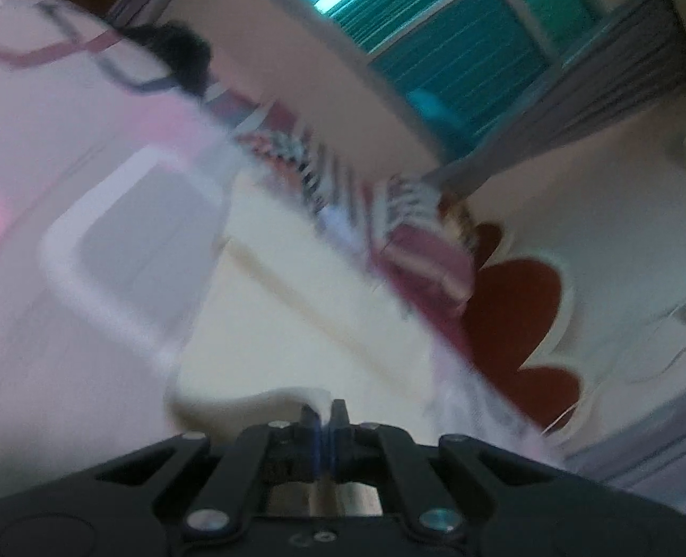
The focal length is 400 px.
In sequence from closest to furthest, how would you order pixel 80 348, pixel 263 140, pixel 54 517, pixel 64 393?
pixel 54 517
pixel 64 393
pixel 80 348
pixel 263 140

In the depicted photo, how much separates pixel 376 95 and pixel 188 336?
188.6 cm

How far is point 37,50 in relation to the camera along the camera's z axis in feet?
0.89

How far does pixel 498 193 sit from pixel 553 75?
2.612 ft

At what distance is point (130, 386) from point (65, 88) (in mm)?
311

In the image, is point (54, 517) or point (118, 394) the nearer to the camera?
point (54, 517)

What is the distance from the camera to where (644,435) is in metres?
0.98

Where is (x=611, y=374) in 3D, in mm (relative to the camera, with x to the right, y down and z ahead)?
(1058, 347, 1246)

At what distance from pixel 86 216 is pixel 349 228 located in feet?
3.85

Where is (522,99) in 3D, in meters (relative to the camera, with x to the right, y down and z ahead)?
(0.971, -0.983, 1.819)

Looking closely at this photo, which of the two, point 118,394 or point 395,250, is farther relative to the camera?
point 395,250

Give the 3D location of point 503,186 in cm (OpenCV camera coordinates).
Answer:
(94.1, -55.3, 215.0)

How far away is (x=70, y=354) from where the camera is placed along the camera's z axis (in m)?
0.19

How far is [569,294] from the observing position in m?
1.54

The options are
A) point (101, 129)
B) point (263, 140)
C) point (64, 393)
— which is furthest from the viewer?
point (263, 140)

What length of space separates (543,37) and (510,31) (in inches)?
7.55

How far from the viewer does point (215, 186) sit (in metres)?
0.42

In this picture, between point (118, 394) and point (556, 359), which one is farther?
point (556, 359)

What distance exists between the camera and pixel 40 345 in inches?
6.85

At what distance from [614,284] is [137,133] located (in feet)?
5.95

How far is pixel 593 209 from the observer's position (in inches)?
70.06

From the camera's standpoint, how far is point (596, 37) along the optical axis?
4.969 ft

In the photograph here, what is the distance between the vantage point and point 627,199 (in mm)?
1636
